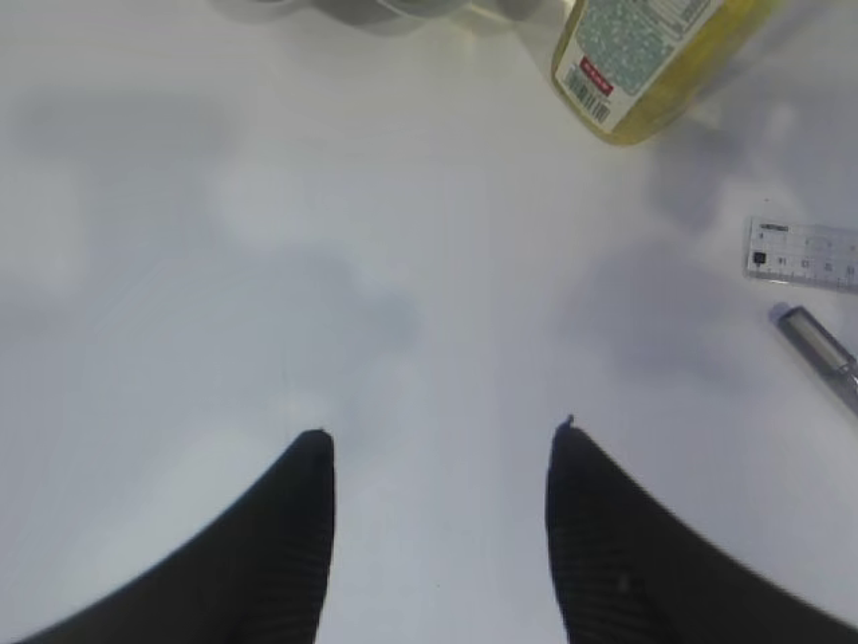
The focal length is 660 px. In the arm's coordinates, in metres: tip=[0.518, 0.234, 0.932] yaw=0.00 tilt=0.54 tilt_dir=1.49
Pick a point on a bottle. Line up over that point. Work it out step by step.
Bottle: at (633, 59)
Going straight down, the gripper lands at: (416, 439)
Gap right in the picture ≈ 0.078 m
Gap up in the picture ≈ 0.142 m
Picture right, in the arm's axes = (cos(yaw), sin(yaw)) = (cos(0.00), sin(0.00)) = (1.000, 0.000)
Picture up, in the arm's axes = (-sin(yaw), cos(yaw)) = (0.000, 1.000)
Move = gap right × picture right + gap up × picture up = 0.078 × (1.000, 0.000) + 0.142 × (0.000, 1.000) = (0.078, 0.142) m
Target = tip + move = (0.518, 0.234) + (0.078, 0.142) = (0.596, 0.376) m
Distance to move = √(0.078² + 0.142²) = 0.162 m
Lined up to begin with (within 0.02 m)? 0.162 ≥ 0.02, so no
